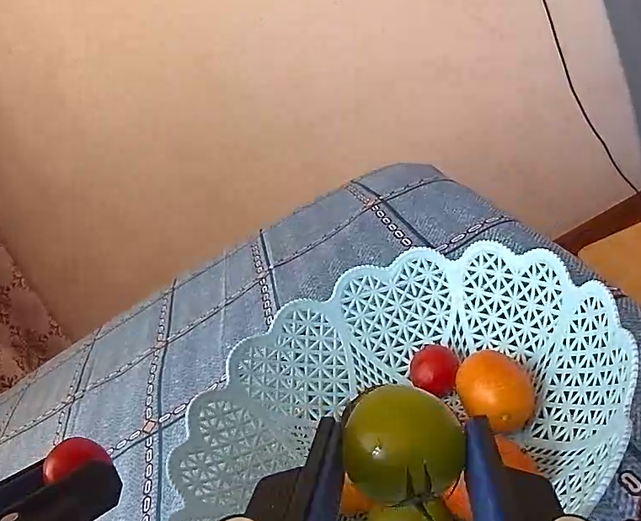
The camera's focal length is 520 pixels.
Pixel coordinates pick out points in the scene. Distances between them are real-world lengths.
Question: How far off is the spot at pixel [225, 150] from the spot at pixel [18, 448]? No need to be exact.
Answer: 0.88 metres

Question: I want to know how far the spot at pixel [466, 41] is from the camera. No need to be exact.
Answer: 1.19 metres

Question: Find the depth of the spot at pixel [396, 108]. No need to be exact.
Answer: 1.24 metres

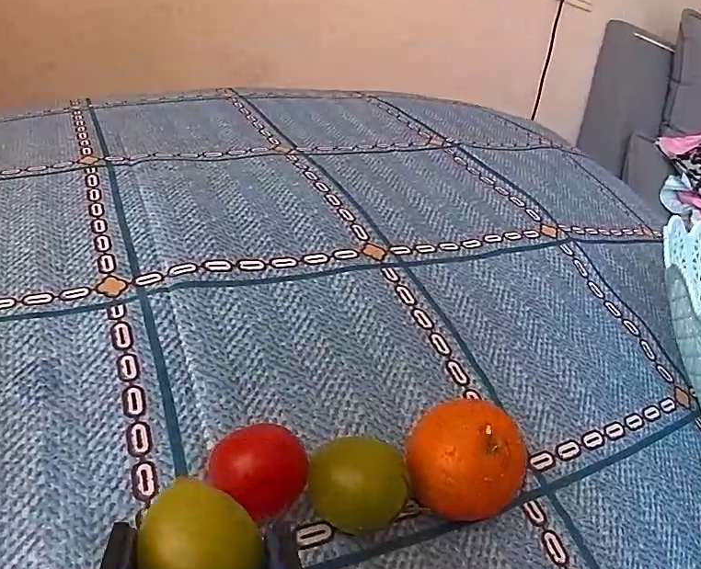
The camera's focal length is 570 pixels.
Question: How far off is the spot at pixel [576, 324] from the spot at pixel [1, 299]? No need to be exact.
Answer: 0.27 metres

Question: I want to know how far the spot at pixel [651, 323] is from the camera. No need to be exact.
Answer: 0.30 metres

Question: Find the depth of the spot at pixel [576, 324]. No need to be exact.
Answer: 0.28 metres

